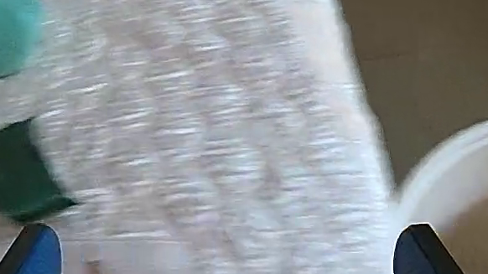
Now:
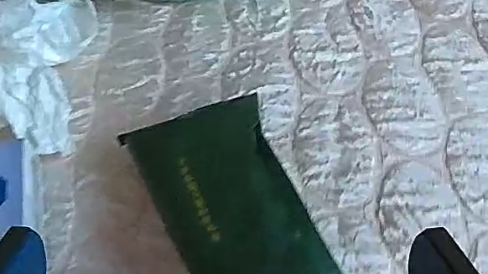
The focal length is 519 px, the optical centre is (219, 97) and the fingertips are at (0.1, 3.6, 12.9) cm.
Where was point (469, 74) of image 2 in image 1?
[175, 79]
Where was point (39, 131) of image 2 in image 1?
out of view
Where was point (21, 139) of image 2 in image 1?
out of view
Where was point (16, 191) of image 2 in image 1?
out of view
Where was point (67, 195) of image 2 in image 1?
out of view
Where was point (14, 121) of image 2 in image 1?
out of view
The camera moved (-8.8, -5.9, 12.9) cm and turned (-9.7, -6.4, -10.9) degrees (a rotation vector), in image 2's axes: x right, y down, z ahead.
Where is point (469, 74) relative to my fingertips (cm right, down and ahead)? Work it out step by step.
Same point in image 1: (175, 79)
Lens distortion: too large to triangulate
Estimated depth ~ 19.7 cm
Right of the camera ~ 10.3 cm
Down from the camera ~ -1.0 cm
Offset = (right, down, depth) - fingertips = (10.3, -1.0, 19.7) - (0.1, 3.6, 12.9) = (10.2, -4.6, 6.8) cm
If I closed now, would that point be between the fingertips? no
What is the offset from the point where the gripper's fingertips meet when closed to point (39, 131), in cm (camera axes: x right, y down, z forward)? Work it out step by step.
Same point in image 1: out of view, so can't triangulate
Estimated depth ~ 19.4 cm
Right of the camera ~ -7.0 cm
Down from the camera ~ 1.4 cm
Offset = (right, down, depth) - fingertips = (-7.0, 1.4, 19.4) - (0.1, 3.6, 12.9) = (-7.1, -2.2, 6.5) cm
If I closed now, would that point be between the fingertips? no
